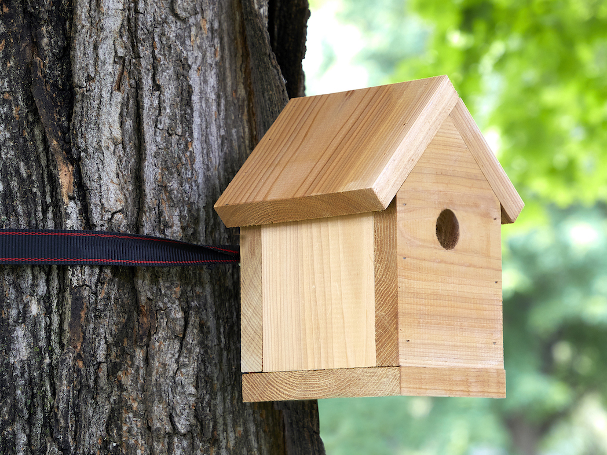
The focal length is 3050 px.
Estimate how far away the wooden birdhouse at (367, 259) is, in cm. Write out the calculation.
Opposite edges: (367, 88), (367, 396)
Physical size ≈ 23.8 cm
Size in the image = 396 − 88 = 308 px
Distance = focal length × physical size ÷ size in the image = 3050 × 23.8 ÷ 308 = 235.7 cm
